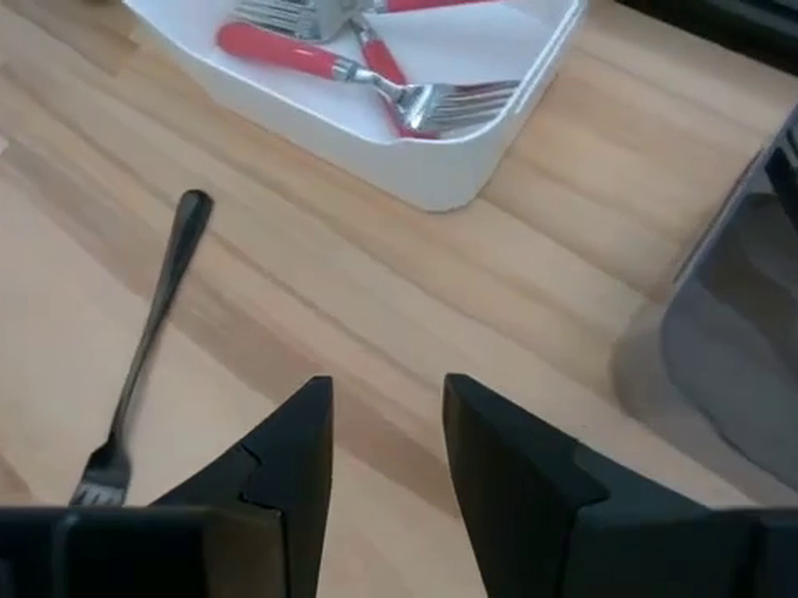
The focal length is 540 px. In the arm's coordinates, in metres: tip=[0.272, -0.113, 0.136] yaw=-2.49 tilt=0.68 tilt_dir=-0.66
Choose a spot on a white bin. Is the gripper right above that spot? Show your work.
White bin: pixel (456, 166)
Spot straight below the gripper: (431, 431)
Error right in the image ≈ 0.018 m
Error up in the image ≈ 0.101 m
Image right, in the arm's axes = (cos(yaw), sin(yaw)) = (cos(-2.49), sin(-2.49)) = (-0.795, -0.606)
Image up, in the arm's axes = (-sin(yaw), cos(yaw)) = (0.606, -0.795)
Move = error right × image right + error up × image up = 0.018 × (-0.795, -0.606) + 0.101 × (0.606, -0.795) = (0.047, -0.091) m
Target = tip + move = (0.272, -0.113) + (0.047, -0.091) = (0.319, -0.204) m
Distance to move = √(0.047² + (-0.091)²) = 0.102 m
Lined up (within 0.02 m)? 0.102 ≥ 0.02, so no
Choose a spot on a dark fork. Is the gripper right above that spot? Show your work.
Dark fork: pixel (148, 339)
Spot straight below the gripper: (431, 431)
Error right in the image ≈ -0.143 m
Error up in the image ≈ 0.047 m
Image right, in the arm's axes = (cos(yaw), sin(yaw)) = (cos(-2.49), sin(-2.49)) = (-0.795, -0.606)
Image up, in the arm's axes = (-sin(yaw), cos(yaw)) = (0.606, -0.795)
Move = error right × image right + error up × image up = -0.143 × (-0.795, -0.606) + 0.047 × (0.606, -0.795) = (0.142, 0.049) m
Target = tip + move = (0.272, -0.113) + (0.142, 0.049) = (0.414, -0.064) m
Distance to move = √(0.142² + 0.049²) = 0.150 m
Lined up (within 0.02 m)? 0.150 ≥ 0.02, so no
